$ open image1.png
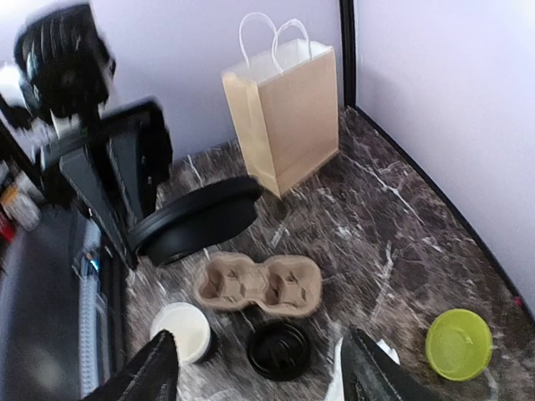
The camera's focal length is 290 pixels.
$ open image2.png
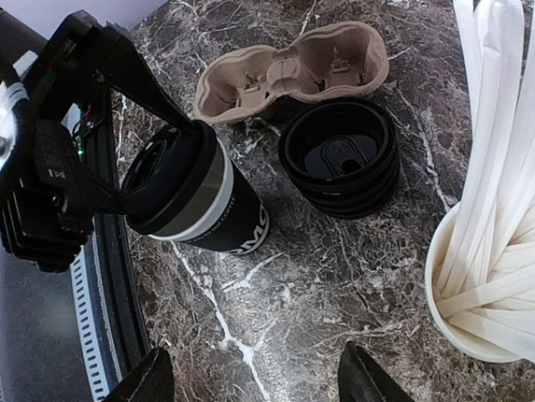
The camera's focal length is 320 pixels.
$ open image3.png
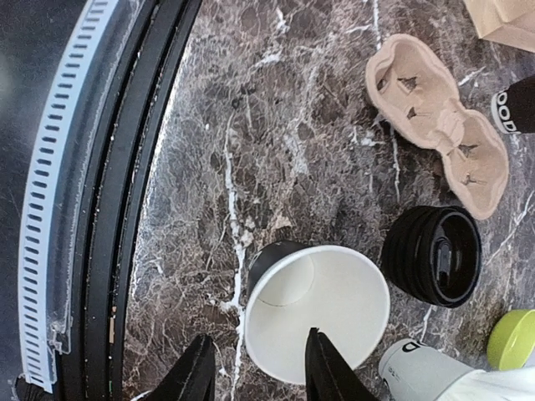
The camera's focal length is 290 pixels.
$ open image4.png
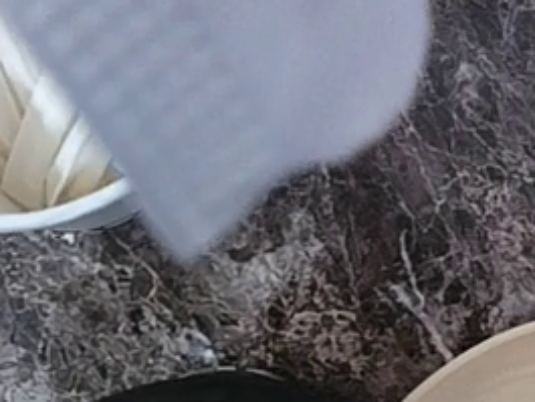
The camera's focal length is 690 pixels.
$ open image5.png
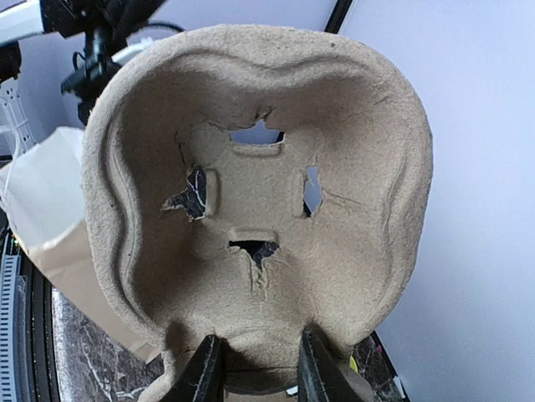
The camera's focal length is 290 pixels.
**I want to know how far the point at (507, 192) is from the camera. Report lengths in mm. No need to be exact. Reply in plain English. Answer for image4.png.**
244 mm, roughly.

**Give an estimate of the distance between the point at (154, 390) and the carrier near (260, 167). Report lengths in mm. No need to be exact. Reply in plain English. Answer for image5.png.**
96 mm or so.

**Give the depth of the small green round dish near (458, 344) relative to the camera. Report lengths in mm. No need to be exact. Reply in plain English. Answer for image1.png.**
Depth: 343 mm.

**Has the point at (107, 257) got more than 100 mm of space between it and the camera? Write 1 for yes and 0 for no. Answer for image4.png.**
1

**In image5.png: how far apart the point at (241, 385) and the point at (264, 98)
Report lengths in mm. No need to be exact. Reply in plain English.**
My estimate is 96 mm.

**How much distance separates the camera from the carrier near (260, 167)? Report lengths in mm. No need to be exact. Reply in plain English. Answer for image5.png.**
About 116 mm.

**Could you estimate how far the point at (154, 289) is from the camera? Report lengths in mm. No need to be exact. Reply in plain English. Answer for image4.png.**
Somewhere near 222 mm.

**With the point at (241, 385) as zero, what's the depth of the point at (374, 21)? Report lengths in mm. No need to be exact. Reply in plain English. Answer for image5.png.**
Roughly 518 mm farther from the camera.

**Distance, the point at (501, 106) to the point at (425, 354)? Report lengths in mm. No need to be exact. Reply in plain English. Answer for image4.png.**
Best guess: 97 mm.

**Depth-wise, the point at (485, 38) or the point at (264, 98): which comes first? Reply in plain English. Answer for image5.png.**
The point at (264, 98) is closer to the camera.

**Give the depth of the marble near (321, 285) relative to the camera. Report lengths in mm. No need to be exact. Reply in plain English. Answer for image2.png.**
The marble near (321, 285) sits about 270 mm away.

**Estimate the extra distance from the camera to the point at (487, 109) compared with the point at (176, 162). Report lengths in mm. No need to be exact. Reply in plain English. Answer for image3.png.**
By about 53 mm.

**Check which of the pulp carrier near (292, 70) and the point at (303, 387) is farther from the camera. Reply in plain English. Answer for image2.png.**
I'd go with the pulp carrier near (292, 70).

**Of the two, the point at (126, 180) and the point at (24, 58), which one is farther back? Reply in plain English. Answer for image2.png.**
The more distant is the point at (126, 180).

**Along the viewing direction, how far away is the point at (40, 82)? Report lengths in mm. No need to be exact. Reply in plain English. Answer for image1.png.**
98 mm, roughly.

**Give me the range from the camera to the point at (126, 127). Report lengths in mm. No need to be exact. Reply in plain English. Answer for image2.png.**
About 463 mm from the camera.

